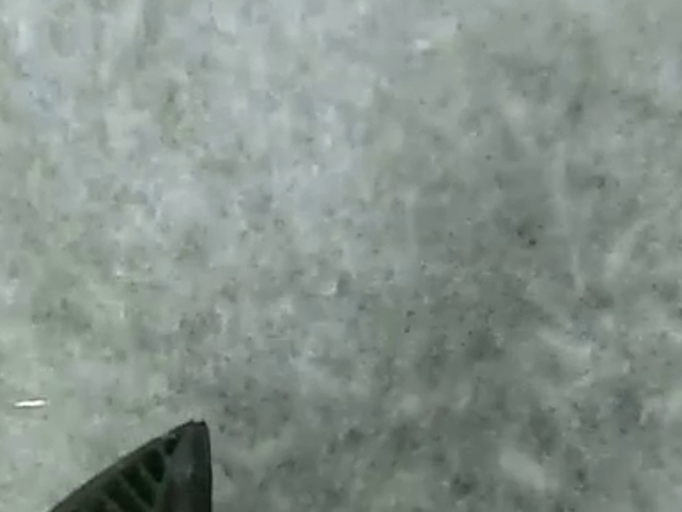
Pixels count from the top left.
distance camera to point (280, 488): 133mm
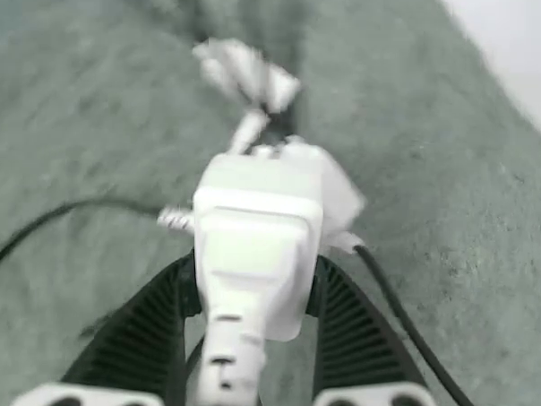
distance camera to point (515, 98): 317mm
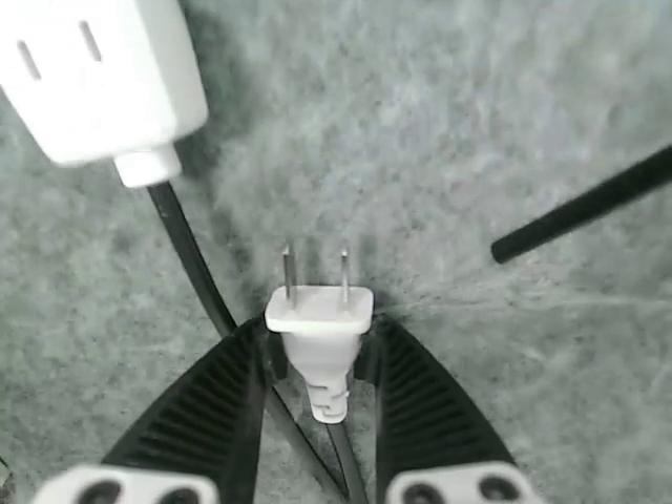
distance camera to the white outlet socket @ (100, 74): 76mm
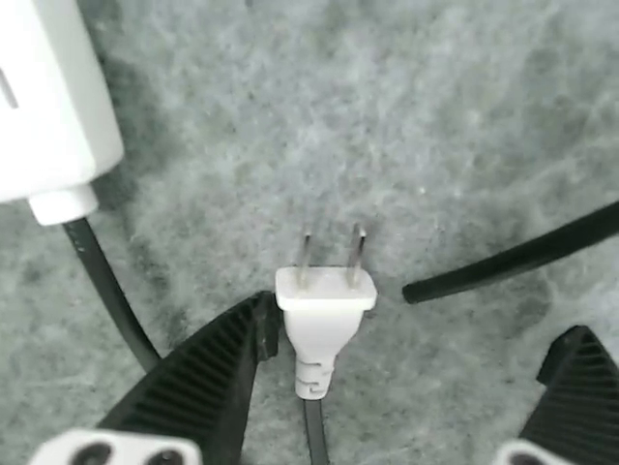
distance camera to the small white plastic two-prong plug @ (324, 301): 108mm
